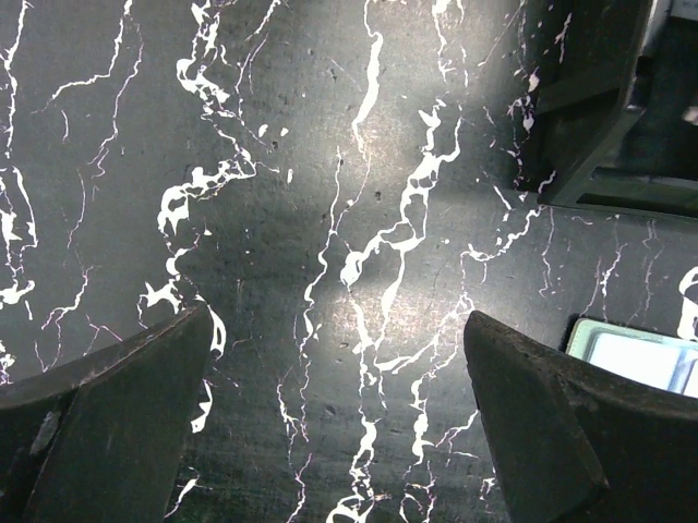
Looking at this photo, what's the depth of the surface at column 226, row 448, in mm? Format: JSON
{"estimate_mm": 265}
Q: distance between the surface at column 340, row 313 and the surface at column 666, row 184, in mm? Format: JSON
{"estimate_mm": 180}
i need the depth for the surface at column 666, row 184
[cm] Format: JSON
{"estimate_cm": 20.7}
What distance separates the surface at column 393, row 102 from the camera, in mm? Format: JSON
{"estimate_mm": 237}
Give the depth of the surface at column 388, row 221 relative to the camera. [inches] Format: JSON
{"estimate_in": 9.7}
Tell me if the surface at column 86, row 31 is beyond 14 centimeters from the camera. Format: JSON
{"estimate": true}
